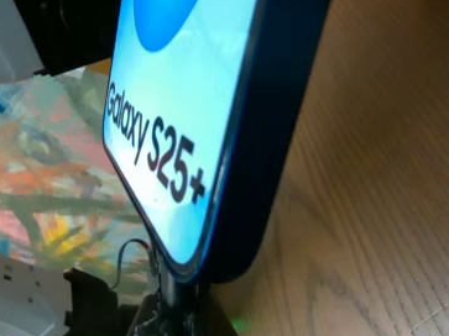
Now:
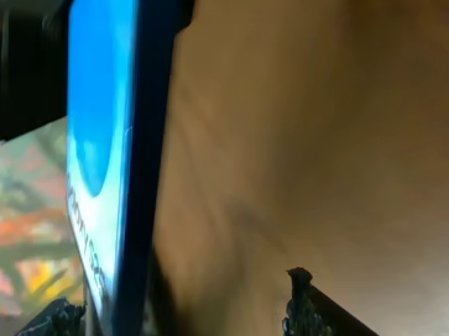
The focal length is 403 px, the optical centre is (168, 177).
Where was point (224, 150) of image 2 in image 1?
hidden
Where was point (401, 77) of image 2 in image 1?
out of view
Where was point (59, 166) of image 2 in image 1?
[85, 120]
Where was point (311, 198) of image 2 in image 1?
[372, 180]
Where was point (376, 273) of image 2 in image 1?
[444, 271]
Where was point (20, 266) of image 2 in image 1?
[38, 217]
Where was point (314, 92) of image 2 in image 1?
[392, 62]
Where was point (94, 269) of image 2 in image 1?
moved
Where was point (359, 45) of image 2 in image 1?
out of view
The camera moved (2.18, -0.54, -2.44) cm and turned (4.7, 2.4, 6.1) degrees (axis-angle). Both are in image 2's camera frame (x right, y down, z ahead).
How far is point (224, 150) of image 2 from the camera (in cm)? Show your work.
In image 1: hidden, so can't triangulate
Estimated depth ≈ 42.8 cm
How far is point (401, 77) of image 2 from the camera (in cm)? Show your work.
In image 1: out of view, so can't triangulate
Estimated depth ≈ 25.4 cm
